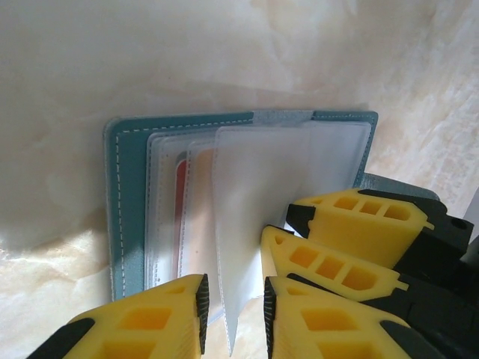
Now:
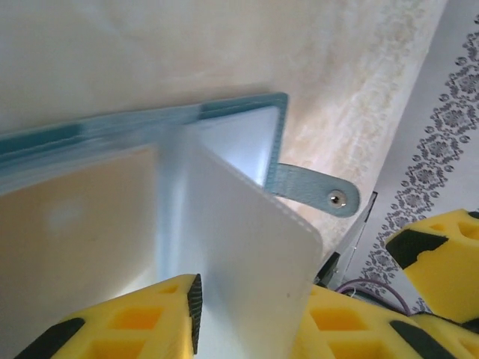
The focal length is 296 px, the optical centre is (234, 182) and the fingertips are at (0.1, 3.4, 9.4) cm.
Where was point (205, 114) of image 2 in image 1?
[316, 119]
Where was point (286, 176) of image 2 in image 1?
[370, 184]
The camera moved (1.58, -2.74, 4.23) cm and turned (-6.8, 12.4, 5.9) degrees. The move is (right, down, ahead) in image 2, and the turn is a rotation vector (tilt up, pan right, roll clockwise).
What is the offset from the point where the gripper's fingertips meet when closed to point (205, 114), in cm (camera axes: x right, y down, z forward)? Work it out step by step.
Same point in image 1: (316, 119)
Lens distortion: small
Without the rotation = (316, 119) rotated by (6.8, -12.4, -5.9) degrees = (243, 79)
Shift in x = 243 - 205 = 38 px
Pixels from centre = 243 - 234 = 9 px
Depth = (focal length * move right - pixels from centre * move ahead) / shift = (296 * 1.58 - 9 * 4.23) / 38 = (467.68 - 38.07) / 38 = 429.61 / 38 = 11.3 cm
Right of the camera = (x - centre x) * depth / focal length = (205 - 234) * 11.3 / 296 = -1.1 cm
Down from the camera = (y - centre y) * depth / focal length = (114 - 182) * 11.3 / 296 = -2.6 cm
Offset = (right, down, depth) - fingertips = (-1.1, -2.6, 11.3) - (0.1, 3.4, 9.4) = (-1.2, -6.0, 1.9) cm
Is that point where the fingertips would close? no
